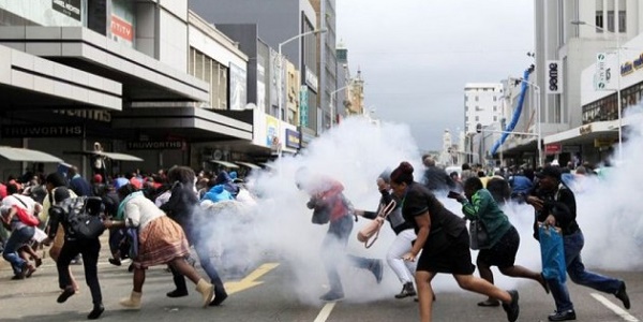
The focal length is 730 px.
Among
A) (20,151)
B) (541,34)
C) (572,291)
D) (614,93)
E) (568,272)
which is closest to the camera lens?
(568,272)

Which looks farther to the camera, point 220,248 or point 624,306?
point 220,248

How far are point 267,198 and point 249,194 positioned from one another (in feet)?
4.94

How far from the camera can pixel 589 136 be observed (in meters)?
41.0

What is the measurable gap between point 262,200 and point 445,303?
3.04 meters

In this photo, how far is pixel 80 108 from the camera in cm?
2355

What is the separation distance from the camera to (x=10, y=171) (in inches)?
928

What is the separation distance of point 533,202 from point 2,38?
18.3m

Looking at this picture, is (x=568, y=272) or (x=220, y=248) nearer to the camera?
(x=568, y=272)

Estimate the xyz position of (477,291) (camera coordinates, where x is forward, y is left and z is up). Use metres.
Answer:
(6.68, -1.44, -1.20)

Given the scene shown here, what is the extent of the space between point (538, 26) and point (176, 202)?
75935 millimetres

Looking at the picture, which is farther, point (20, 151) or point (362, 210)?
point (20, 151)

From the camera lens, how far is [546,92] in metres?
67.1

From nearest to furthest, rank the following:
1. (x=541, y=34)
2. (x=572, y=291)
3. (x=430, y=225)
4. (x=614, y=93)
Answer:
(x=430, y=225) → (x=572, y=291) → (x=614, y=93) → (x=541, y=34)

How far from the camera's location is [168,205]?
9.16 m

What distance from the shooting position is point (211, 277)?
8695mm

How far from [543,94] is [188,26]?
1906 inches

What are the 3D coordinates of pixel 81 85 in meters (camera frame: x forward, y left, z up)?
(21.16, 6.99, 2.20)

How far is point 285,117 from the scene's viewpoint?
189 feet

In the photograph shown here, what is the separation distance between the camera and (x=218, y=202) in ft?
33.5

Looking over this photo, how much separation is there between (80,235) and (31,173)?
13152 millimetres

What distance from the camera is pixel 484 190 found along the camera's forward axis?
25.5 ft

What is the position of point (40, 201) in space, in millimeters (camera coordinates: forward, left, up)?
(15398, 5973, -853)
